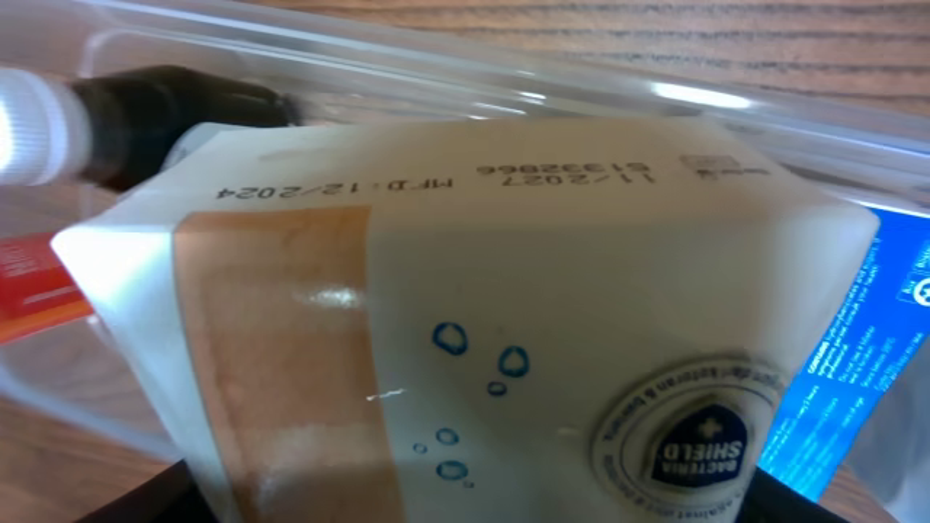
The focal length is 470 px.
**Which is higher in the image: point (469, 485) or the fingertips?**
the fingertips

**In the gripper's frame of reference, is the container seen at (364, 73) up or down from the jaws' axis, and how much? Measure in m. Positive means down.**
-0.060

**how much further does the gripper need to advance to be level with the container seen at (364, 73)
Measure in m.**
0.153

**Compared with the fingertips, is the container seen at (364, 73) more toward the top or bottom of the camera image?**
top

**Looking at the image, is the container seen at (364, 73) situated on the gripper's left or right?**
left

